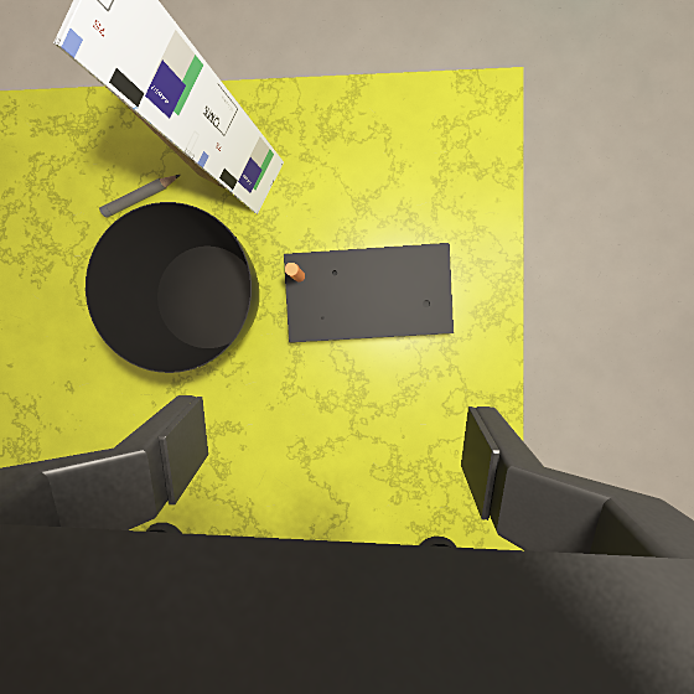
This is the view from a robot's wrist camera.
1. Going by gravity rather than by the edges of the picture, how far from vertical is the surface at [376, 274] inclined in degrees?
90 deg
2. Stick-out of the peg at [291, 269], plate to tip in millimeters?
51 mm
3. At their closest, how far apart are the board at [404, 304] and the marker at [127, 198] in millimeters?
167 mm
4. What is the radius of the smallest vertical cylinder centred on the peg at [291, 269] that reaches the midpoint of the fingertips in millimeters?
122 mm
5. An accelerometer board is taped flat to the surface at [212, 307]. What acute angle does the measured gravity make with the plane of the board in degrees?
90 deg
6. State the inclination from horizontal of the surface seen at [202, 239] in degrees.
71 deg
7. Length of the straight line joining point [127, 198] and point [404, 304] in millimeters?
369 mm
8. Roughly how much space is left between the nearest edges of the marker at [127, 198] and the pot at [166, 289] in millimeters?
74 mm
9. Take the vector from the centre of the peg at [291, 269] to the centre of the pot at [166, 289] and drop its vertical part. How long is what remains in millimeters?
123 mm
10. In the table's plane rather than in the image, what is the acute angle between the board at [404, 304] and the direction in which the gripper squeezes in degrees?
5 deg
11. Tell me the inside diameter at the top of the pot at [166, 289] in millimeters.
171 mm
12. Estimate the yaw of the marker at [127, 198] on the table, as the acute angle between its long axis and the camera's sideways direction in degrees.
24 deg
